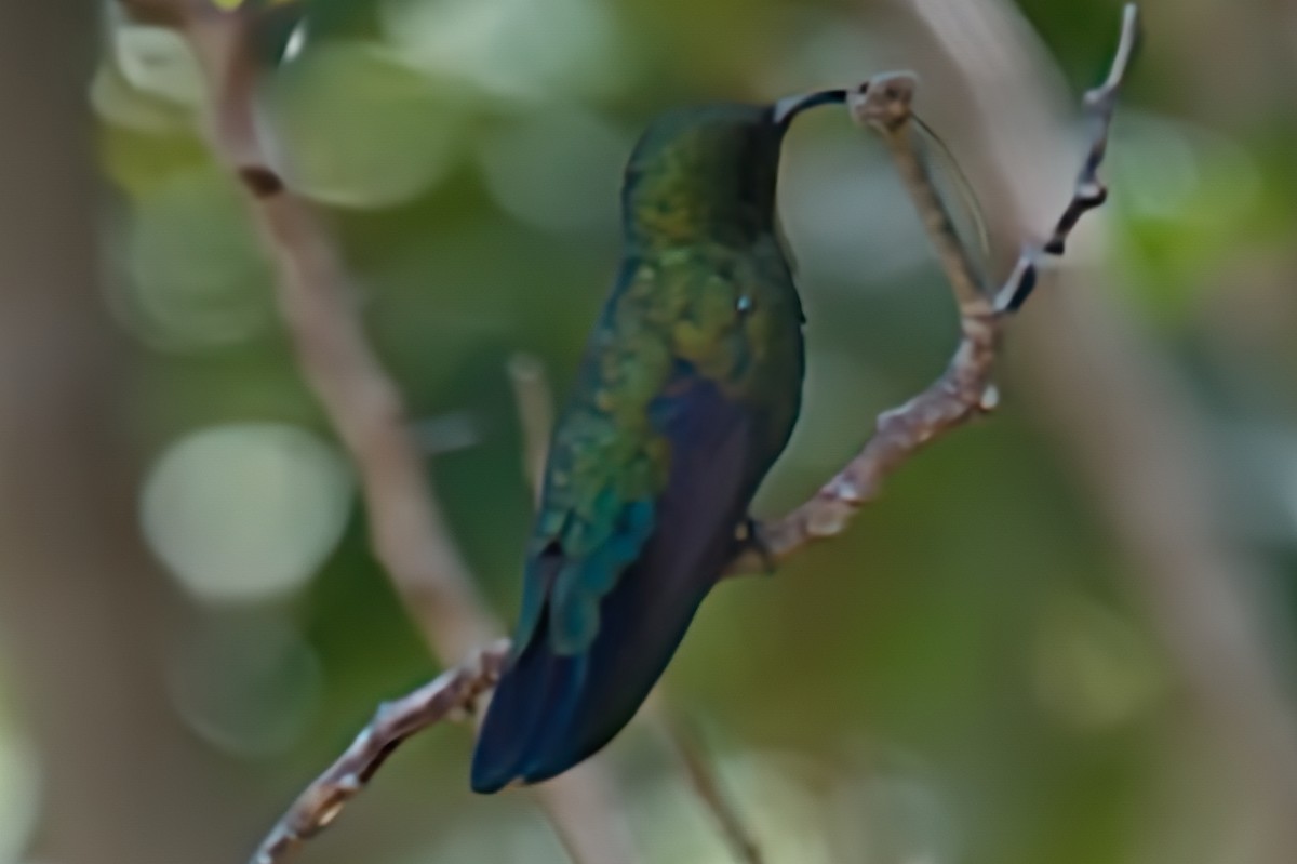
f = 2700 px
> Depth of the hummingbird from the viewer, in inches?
~14.7 inches.
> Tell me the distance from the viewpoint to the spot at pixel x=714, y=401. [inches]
~14.7 inches.
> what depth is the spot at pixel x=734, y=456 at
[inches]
~14.5 inches.
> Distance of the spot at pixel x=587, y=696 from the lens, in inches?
~13.6 inches.
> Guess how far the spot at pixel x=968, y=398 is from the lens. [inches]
~14.9 inches.
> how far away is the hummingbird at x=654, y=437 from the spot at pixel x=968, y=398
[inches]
~1.7 inches.
